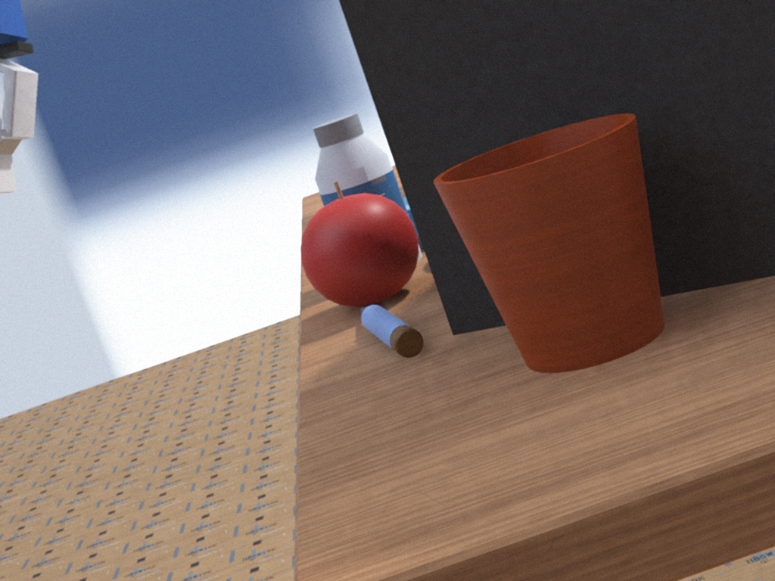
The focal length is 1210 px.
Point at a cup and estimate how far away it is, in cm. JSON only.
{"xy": [563, 241], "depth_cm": 43.4}
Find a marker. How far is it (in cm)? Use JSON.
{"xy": [392, 330], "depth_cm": 55.8}
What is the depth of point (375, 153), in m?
0.76
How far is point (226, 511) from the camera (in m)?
3.15
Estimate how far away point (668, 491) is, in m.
0.34
